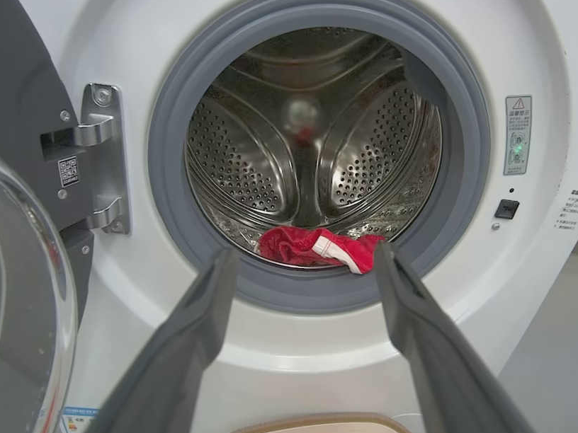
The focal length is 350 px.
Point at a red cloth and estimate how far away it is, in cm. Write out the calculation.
Pixel: (291, 245)
Endpoints: (318, 264), (322, 228)
Size in pixels = √((322 - 318)² + (264 - 228)²) = 36 px
Real size ≈ 4.8 cm
Distance from the camera = focal length · real size / size in pixels = 350 · 4.8 / 36 = 46.7 cm
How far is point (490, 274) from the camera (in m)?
0.403
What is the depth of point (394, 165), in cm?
70.2
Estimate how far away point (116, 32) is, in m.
0.263
